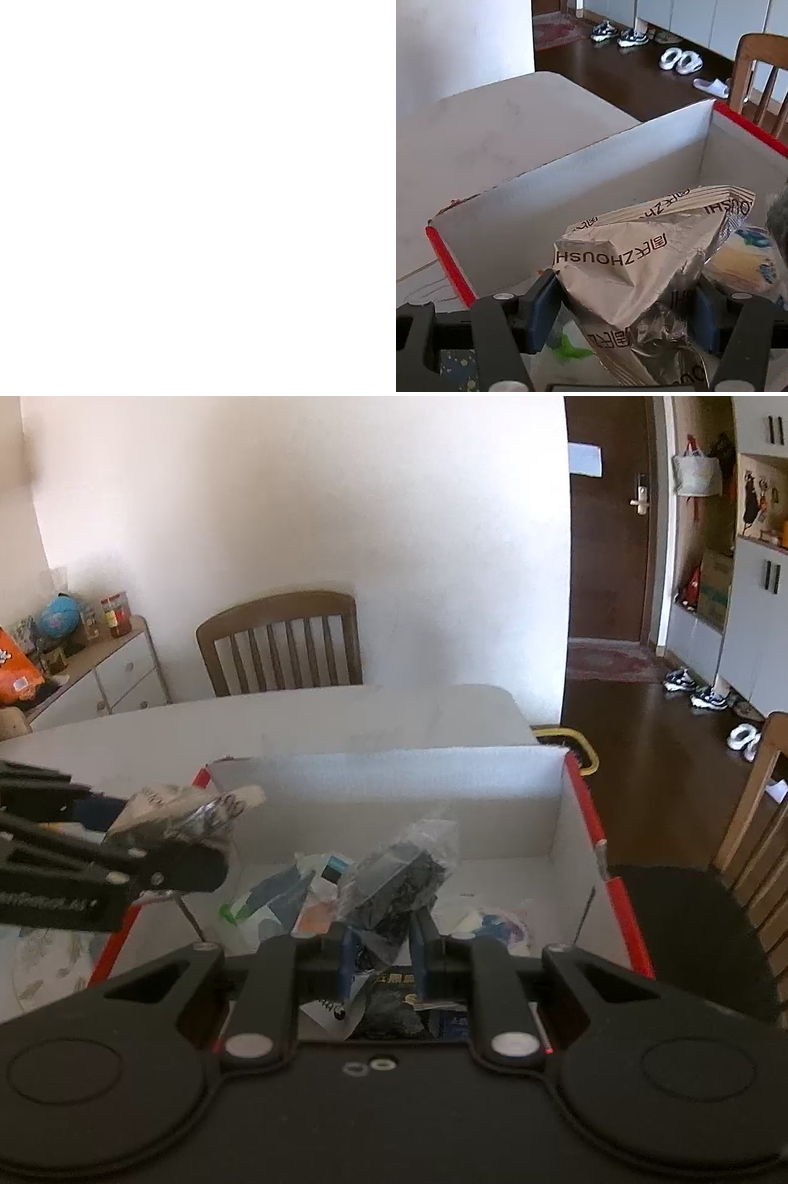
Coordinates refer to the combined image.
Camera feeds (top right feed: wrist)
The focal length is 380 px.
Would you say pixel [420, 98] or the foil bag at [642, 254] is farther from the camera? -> pixel [420, 98]
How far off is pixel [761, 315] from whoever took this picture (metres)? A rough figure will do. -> 0.09
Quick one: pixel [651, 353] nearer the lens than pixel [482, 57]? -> yep
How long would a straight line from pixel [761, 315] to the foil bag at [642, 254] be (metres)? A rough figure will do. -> 0.05
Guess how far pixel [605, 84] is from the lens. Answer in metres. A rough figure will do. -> 2.14
